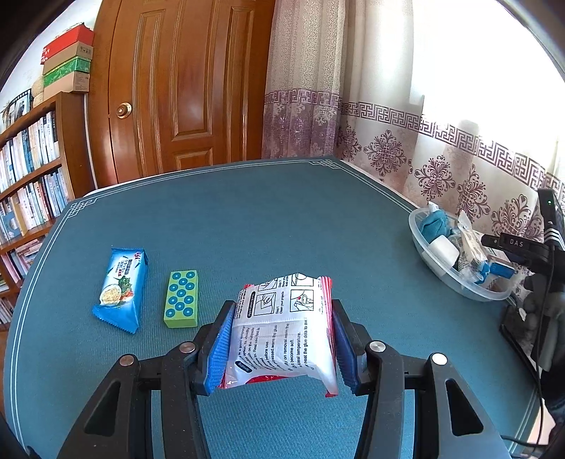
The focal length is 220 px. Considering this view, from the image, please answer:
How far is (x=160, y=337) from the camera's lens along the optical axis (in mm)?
161

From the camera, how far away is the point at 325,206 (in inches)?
14.52

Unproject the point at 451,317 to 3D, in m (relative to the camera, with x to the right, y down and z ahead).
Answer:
(0.202, 0.084, 0.195)

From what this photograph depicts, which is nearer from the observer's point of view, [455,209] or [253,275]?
[253,275]

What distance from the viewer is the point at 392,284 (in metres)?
0.237

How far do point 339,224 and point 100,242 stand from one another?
38.0 centimetres

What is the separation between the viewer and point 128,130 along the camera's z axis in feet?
2.135

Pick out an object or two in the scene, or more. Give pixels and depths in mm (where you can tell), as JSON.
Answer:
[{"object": "curtain", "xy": [441, 169], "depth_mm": 407}, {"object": "clear plastic bowl", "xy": [459, 282]}, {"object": "blue snack packet", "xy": [122, 288], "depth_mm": 169}, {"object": "tabletop", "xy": [282, 219], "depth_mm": 326}]

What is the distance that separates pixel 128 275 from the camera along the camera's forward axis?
0.600 ft

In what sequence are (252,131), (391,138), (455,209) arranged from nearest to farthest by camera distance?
(455,209) → (391,138) → (252,131)

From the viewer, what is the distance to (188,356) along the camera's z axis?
70 mm

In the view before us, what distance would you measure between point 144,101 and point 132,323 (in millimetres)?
937

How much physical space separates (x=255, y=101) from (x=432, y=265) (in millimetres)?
983

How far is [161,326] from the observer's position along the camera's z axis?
169 millimetres

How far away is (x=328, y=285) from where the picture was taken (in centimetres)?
11.3

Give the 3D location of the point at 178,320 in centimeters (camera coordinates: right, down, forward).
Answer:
(-9.1, 6.2, 16.4)

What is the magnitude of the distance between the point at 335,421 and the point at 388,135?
0.667 meters

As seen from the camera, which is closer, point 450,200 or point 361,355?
point 361,355
